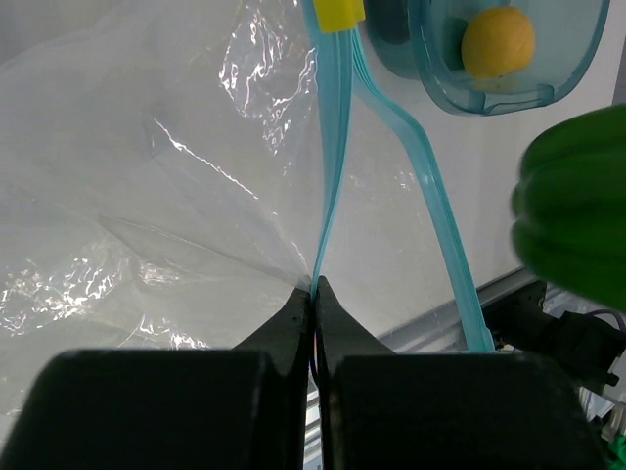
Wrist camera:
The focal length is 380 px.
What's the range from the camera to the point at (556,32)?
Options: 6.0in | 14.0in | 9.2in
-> 14.0in
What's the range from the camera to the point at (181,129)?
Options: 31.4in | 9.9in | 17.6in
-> 9.9in
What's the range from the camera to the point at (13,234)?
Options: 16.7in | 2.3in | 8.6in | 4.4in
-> 8.6in
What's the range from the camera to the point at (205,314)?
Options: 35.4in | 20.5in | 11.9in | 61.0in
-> 11.9in
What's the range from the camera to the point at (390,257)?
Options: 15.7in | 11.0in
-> 15.7in
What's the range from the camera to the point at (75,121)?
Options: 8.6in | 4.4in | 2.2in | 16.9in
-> 8.6in
